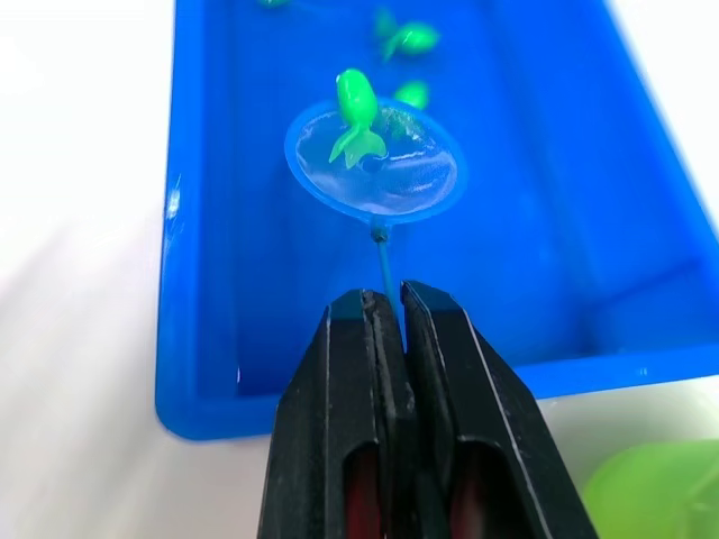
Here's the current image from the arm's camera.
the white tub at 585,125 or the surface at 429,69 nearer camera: Not visible.
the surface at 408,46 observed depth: 24.8 cm.
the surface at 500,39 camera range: 27.0 cm.
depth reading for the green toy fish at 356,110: 18.3 cm.
